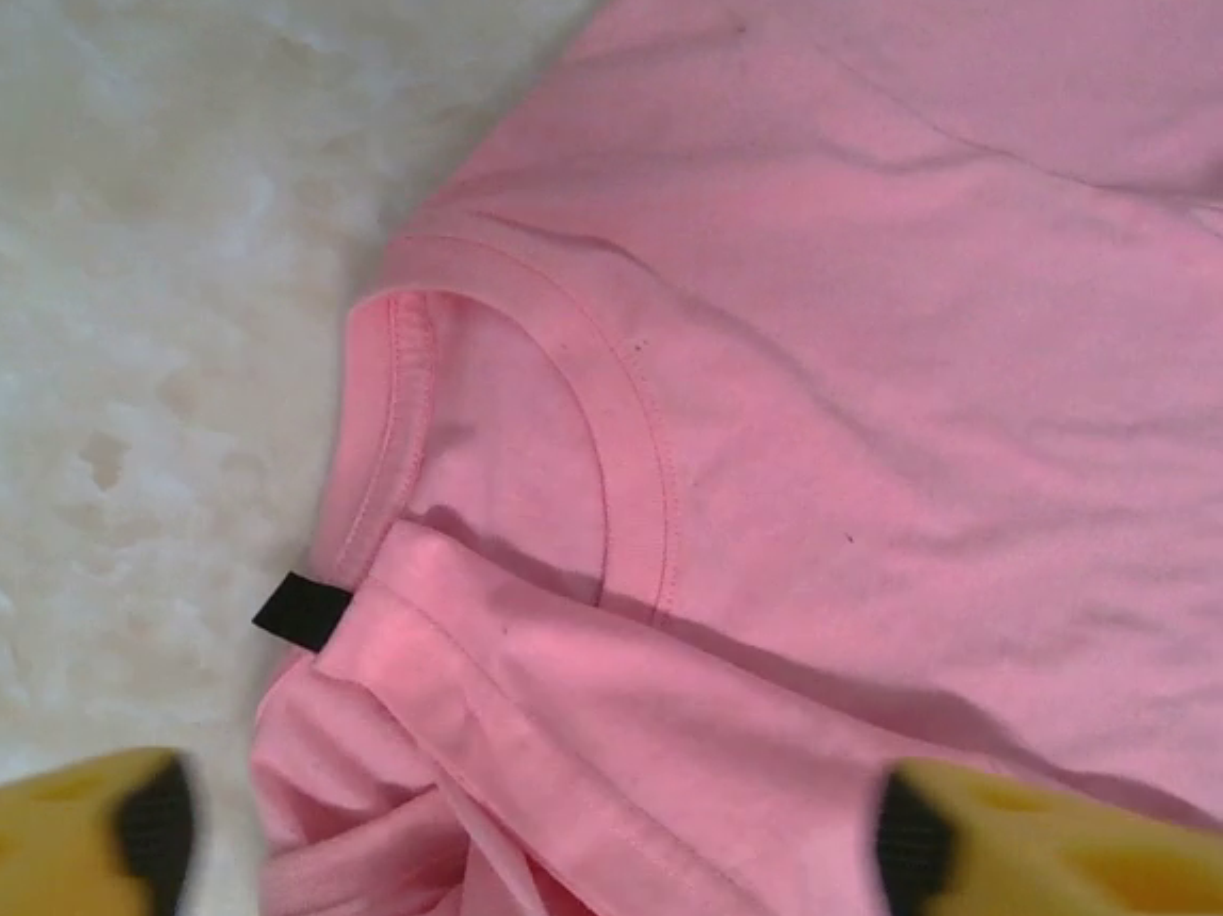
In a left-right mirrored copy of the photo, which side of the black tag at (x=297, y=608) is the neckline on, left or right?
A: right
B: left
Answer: B
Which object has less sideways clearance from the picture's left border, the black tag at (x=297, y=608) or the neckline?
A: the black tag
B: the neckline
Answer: A
